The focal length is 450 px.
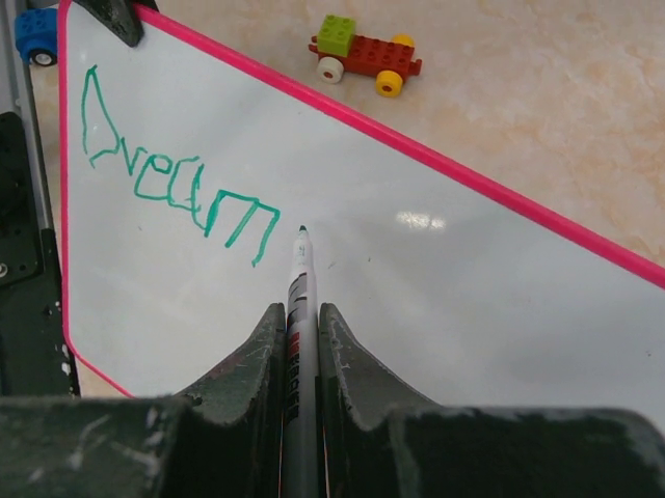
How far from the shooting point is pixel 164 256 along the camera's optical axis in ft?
0.910

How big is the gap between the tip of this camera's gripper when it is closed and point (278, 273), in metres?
0.099

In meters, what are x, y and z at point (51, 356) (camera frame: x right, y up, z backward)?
(-0.262, -0.100, -0.406)

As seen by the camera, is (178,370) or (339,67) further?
(339,67)

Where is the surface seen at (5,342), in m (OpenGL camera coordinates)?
(-0.308, -0.089, -0.409)

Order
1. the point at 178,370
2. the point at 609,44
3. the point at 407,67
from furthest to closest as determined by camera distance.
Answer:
1. the point at 609,44
2. the point at 407,67
3. the point at 178,370

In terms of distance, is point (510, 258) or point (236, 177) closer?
point (510, 258)

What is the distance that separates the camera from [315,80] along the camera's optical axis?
48.8 centimetres

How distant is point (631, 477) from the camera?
0.103 ft

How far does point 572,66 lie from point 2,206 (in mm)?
602

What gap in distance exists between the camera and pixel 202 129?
8.94 inches

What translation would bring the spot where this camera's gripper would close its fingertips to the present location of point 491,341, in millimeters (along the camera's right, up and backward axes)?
(81, -21, -58)

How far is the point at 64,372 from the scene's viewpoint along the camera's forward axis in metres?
0.401

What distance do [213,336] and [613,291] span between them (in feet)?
0.726

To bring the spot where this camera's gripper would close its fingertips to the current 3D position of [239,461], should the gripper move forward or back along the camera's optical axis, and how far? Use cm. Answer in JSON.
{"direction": "back", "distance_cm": 10.0}

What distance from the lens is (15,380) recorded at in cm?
39.8

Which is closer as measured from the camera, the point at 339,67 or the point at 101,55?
the point at 101,55

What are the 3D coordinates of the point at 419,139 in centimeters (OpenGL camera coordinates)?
(8.8, 11.2, -46.1)

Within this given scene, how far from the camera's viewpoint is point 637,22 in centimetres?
49.5

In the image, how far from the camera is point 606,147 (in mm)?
451

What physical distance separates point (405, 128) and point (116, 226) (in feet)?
0.990

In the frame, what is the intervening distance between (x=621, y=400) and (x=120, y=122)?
0.283 meters

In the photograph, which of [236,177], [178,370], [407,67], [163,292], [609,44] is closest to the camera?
[236,177]

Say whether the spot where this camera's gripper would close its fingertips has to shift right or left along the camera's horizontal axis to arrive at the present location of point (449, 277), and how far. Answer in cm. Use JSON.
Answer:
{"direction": "right", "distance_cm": 6.1}

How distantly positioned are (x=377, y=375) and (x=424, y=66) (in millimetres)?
469

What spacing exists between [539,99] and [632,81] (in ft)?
0.323

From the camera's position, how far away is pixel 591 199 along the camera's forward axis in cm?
43.4
